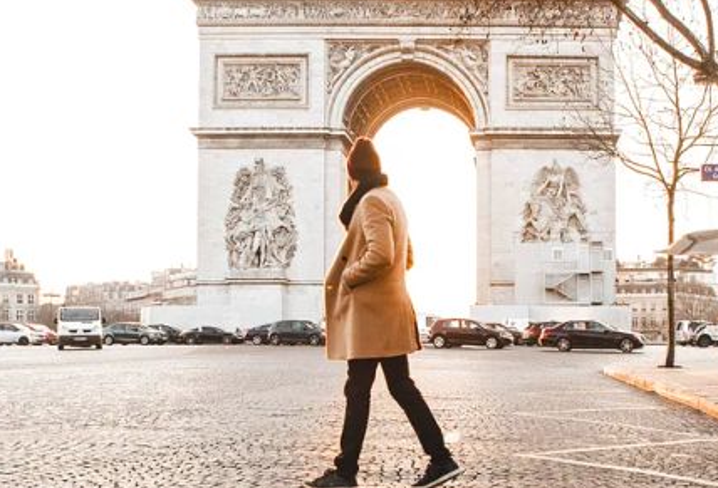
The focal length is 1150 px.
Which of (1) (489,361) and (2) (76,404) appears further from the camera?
(1) (489,361)

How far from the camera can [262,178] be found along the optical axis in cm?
3910

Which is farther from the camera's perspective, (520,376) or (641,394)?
(520,376)

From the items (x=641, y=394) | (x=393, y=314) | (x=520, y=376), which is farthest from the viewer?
(x=520, y=376)

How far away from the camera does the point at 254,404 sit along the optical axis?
11.2 meters

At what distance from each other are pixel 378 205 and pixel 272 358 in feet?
66.8

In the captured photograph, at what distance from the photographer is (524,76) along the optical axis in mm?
39324

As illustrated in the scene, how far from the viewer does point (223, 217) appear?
129ft

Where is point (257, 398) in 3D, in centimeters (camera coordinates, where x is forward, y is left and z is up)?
(1222, 109, -165)

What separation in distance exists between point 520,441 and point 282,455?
1.94 metres

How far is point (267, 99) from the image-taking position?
3938cm

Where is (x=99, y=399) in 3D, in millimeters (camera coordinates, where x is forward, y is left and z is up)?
(11850, 2712, -1632)

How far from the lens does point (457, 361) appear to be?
25.0 meters

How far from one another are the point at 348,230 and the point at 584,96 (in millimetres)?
33863

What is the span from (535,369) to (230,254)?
20.0 m

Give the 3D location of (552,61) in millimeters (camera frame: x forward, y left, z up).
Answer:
(39267, -6491, 6129)

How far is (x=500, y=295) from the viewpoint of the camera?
1564 inches

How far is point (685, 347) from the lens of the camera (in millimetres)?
49286

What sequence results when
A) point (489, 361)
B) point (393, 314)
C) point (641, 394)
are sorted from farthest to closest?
1. point (489, 361)
2. point (641, 394)
3. point (393, 314)

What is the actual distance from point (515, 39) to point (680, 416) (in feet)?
97.9

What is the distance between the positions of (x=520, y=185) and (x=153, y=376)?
23.9m

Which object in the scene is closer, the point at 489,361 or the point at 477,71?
the point at 489,361

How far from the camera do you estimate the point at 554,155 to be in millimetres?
38980
